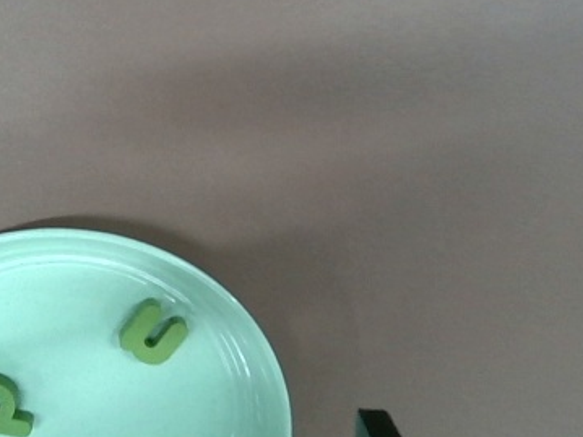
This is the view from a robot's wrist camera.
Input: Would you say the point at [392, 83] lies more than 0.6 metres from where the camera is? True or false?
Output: false
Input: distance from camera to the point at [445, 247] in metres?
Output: 0.312
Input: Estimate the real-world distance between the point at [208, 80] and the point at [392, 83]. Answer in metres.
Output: 0.082
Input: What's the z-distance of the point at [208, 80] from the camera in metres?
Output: 0.260
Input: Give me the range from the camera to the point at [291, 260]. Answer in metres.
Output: 0.291
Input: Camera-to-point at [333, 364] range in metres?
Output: 0.310
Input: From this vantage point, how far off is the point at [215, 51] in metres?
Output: 0.258
